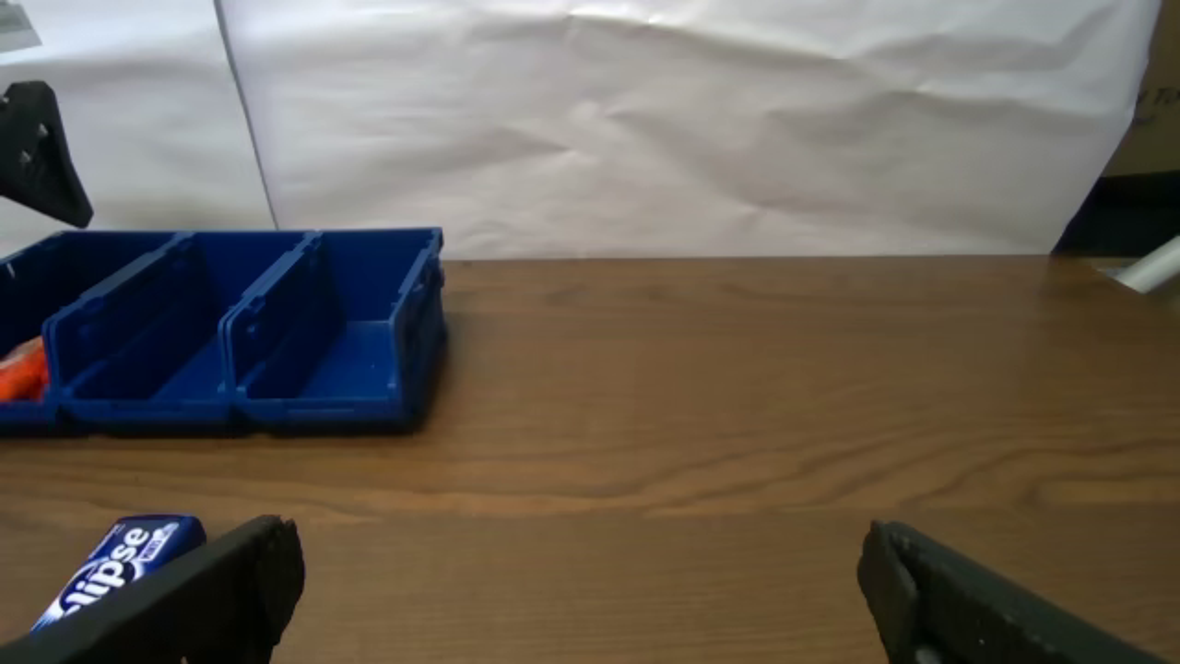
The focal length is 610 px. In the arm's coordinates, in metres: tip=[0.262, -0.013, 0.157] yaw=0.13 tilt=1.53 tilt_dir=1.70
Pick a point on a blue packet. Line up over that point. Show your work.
Blue packet: at (118, 565)
Spot straight below the gripper: below the picture
Gap right in the picture: about -0.209 m
Gap up in the picture: about 0.102 m
Picture right, in the arm's axes = (cos(yaw), sin(yaw)) = (cos(0.13), sin(0.13)) = (0.992, 0.130)
Picture up, in the arm's axes = (-sin(yaw), cos(yaw)) = (-0.130, 0.992)
Move = gap right * picture right + gap up * picture up = -0.209 * (0.992, 0.130) + 0.102 * (-0.130, 0.992) = (-0.221, 0.074) m
Target = tip + move = (0.262, -0.013) + (-0.221, 0.074) = (0.041, 0.061) m
Length of the move = sqrt((-0.221)^2 + 0.074^2) = 0.233 m
Lined up to begin with (within 0.02 m)? 0.233 >= 0.02, so no
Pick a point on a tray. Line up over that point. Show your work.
Tray: at (332, 351)
Spot straight below the gripper: below the picture
Gap right in the picture: about -0.199 m
Gap up in the picture: about 0.312 m
Picture right, in the arm's axes = (cos(yaw), sin(yaw)) = (cos(0.13), sin(0.13)) = (0.992, 0.130)
Picture up, in the arm's axes = (-sin(yaw), cos(yaw)) = (-0.130, 0.992)
Move = gap right * picture right + gap up * picture up = -0.199 * (0.992, 0.130) + 0.312 * (-0.130, 0.992) = (-0.238, 0.284) m
Target = tip + move = (0.262, -0.013) + (-0.238, 0.284) = (0.024, 0.271) m
Length of the move = sqrt((-0.238)^2 + 0.284^2) = 0.371 m
Lined up to begin with (within 0.02 m)? 0.371 >= 0.02, so no
